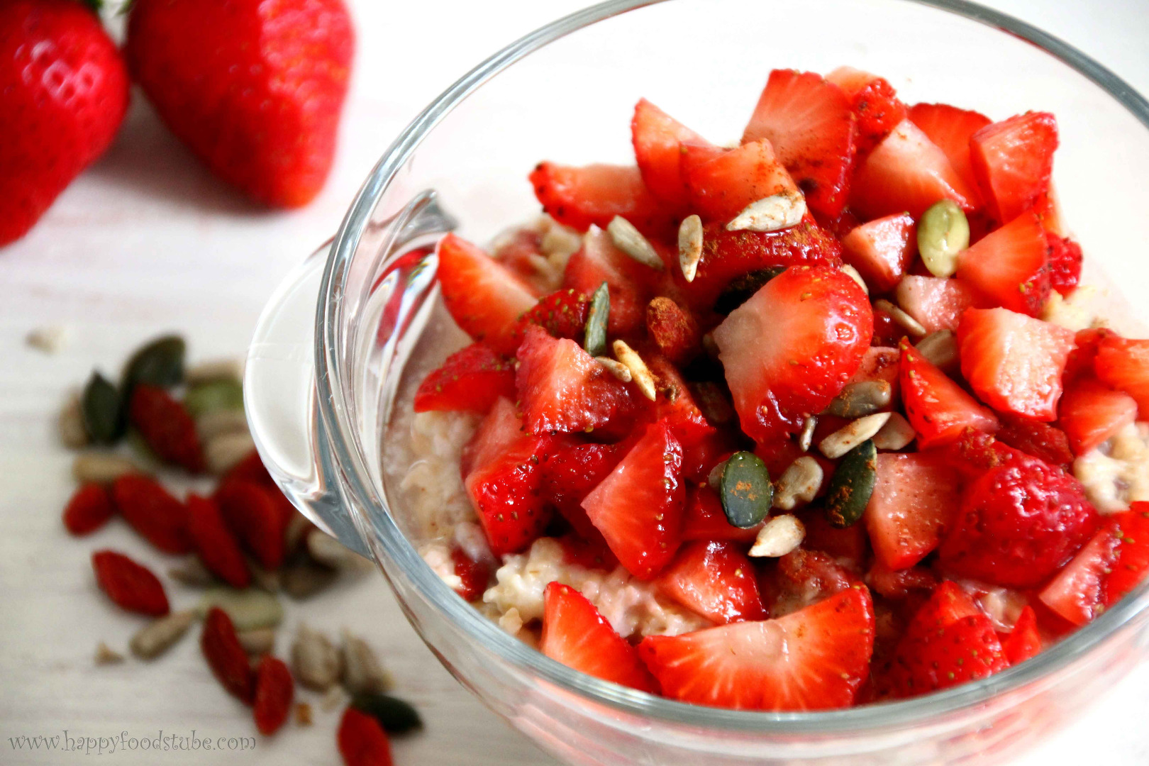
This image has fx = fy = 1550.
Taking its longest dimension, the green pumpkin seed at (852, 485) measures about 1.2 centimeters.
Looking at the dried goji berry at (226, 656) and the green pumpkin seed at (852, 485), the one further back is the dried goji berry.
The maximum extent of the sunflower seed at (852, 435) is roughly 1.0 centimeters.
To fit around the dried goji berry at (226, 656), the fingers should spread 0.6 centimeters.
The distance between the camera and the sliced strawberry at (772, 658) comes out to 19.3 centimeters.
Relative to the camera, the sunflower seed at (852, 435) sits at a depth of 20.7 centimeters.
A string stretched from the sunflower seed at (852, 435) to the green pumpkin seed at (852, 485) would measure 0.7 centimeters.
